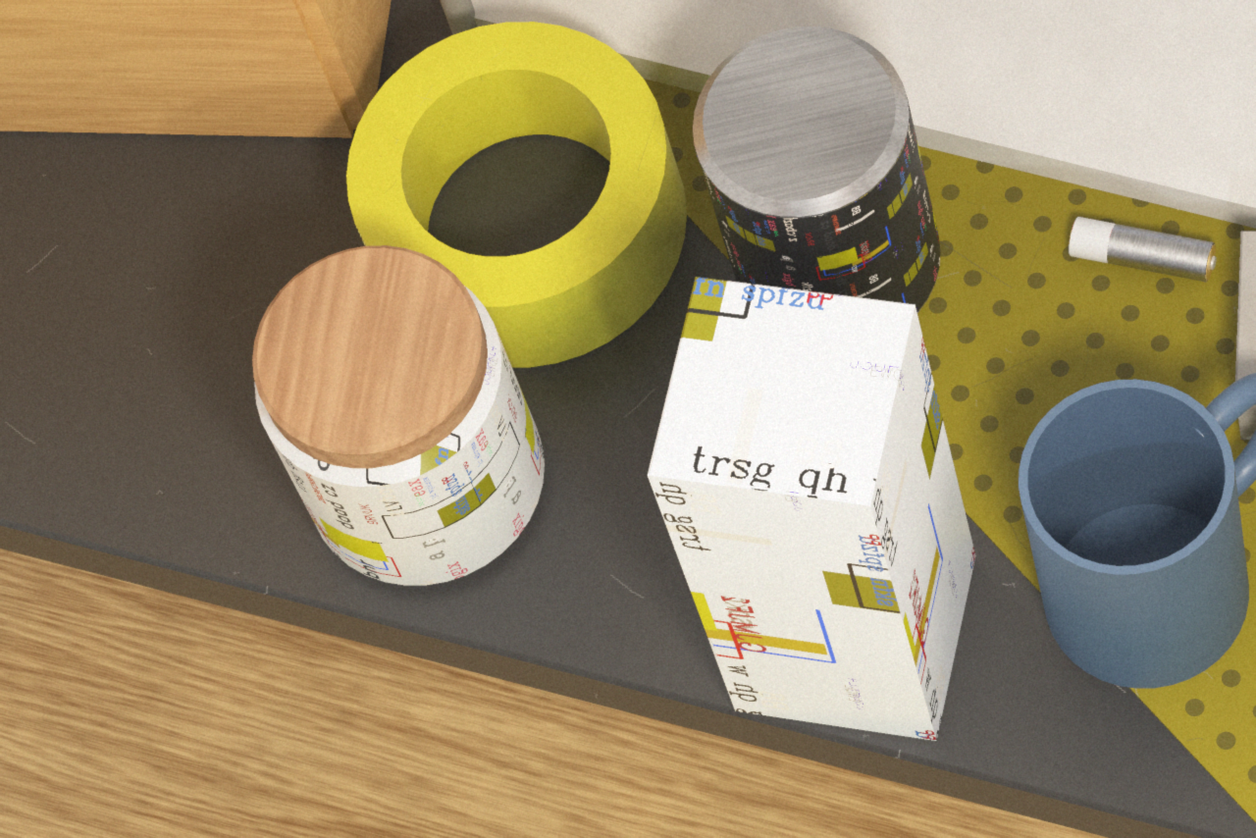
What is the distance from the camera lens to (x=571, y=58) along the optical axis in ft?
5.79

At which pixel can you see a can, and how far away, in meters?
[817, 168], 1.659 meters

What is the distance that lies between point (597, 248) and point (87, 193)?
8.55 inches

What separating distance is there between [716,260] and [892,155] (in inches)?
5.30

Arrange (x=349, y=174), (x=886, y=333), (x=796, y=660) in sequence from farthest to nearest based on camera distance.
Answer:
(x=349, y=174)
(x=796, y=660)
(x=886, y=333)

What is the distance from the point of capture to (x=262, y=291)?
1.80 m

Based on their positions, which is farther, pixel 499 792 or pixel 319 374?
pixel 499 792

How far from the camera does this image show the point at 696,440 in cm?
153.0

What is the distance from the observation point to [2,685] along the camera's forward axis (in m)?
2.65

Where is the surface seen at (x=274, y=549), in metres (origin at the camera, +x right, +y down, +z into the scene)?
(-0.126, 0.047, 1.755)

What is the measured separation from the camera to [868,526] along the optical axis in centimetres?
152.6

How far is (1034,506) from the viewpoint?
1635 millimetres

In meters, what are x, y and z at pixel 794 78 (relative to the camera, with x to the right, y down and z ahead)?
(0.057, -0.116, 1.676)

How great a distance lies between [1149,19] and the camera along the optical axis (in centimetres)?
177.2

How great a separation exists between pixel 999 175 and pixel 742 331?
25.5cm

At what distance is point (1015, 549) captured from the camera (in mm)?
1707

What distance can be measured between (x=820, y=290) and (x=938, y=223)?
0.08 meters

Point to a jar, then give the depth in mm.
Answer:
(397, 415), 1647 mm

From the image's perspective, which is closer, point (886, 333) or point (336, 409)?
point (886, 333)
